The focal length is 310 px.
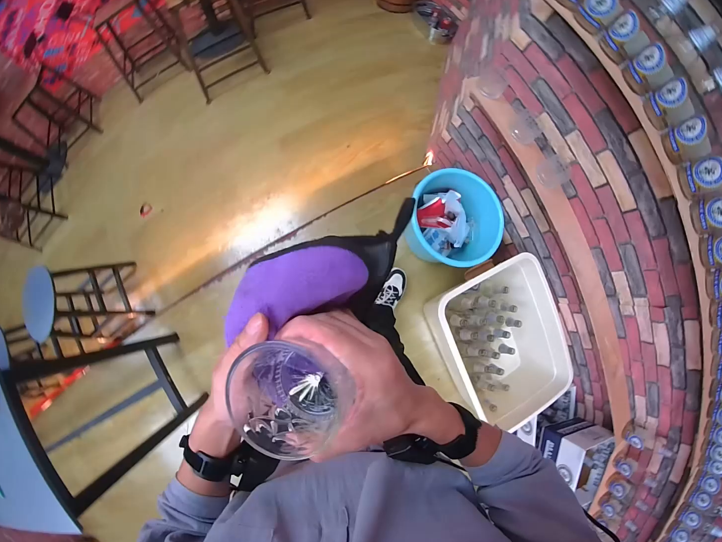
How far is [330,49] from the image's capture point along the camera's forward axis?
1590 millimetres

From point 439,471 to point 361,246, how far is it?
288 millimetres

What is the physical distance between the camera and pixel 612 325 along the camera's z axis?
0.709m

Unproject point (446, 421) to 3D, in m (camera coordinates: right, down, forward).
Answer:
(0.076, 0.133, 0.240)

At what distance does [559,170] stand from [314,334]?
851 millimetres

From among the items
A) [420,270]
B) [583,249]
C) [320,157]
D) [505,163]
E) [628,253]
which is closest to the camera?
[628,253]

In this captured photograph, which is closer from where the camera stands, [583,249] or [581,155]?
[581,155]

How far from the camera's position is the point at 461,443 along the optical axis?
255mm

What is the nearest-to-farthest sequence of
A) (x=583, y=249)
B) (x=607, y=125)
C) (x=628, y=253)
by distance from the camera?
(x=607, y=125) < (x=628, y=253) < (x=583, y=249)

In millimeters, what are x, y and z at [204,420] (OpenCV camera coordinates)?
(-139, 128, 219)

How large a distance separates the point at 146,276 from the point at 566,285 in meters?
2.043

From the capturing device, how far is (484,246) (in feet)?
3.670

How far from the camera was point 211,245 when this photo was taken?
1.470 m

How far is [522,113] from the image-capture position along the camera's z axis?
2.345 feet

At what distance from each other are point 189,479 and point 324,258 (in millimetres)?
267

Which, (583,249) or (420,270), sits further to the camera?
(420,270)

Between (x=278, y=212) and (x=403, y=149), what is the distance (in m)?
0.720

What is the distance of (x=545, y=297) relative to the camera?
1030mm

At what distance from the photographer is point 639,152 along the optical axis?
42.9cm

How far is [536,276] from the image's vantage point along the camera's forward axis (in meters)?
1.037

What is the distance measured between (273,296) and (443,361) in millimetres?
1239

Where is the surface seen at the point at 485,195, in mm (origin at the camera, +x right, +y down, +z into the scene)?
(463, -289, 1060)

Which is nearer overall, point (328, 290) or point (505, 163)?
point (328, 290)
